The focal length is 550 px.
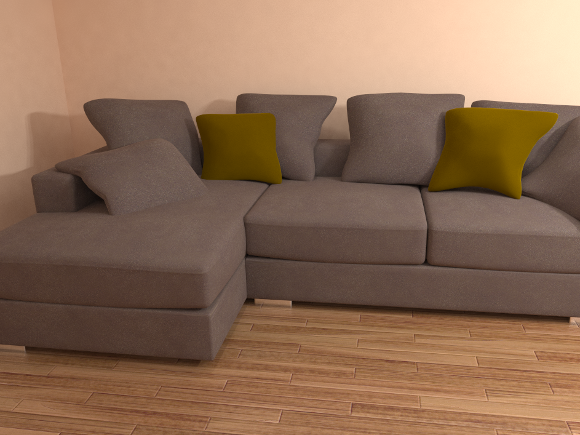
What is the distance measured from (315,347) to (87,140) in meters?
2.91

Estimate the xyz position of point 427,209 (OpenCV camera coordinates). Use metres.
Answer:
(0.78, -0.05, 3.08)

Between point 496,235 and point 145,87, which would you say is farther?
point 145,87

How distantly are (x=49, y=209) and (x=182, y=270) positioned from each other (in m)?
1.23

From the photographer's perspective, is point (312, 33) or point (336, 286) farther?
point (312, 33)

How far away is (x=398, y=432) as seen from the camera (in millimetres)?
2155

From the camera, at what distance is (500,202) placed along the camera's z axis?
121 inches

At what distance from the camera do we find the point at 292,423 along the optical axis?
87.4 inches

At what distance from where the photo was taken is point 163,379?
2522mm

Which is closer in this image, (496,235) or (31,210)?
(496,235)

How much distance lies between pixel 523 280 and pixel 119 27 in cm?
342

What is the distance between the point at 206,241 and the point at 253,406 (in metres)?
0.80

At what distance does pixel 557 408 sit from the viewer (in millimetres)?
2270

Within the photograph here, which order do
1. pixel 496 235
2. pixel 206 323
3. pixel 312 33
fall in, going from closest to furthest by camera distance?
pixel 206 323 < pixel 496 235 < pixel 312 33

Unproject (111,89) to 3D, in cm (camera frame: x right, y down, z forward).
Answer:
(-145, -104, 442)

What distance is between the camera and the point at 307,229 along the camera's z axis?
9.68 feet

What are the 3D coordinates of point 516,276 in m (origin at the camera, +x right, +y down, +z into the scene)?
(1.18, 0.31, 2.85)

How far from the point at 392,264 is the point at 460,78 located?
174 centimetres

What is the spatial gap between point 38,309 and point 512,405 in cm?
220

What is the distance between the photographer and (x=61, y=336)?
2.66 meters

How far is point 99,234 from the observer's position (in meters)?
2.70

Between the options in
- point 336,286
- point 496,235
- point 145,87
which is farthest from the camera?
point 145,87

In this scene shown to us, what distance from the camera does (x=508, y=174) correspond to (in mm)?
3101
